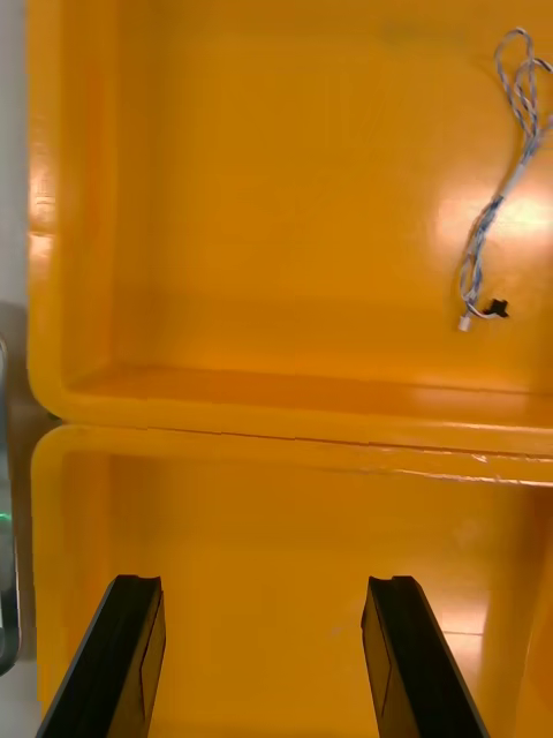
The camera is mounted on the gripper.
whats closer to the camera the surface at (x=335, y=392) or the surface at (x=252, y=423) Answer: the surface at (x=252, y=423)
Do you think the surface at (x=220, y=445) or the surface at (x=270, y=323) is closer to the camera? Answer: the surface at (x=220, y=445)
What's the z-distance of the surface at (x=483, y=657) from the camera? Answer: 32.4 centimetres
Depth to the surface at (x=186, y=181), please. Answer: 27.1 centimetres
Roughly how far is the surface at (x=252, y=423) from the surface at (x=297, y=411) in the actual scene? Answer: 2.3 centimetres
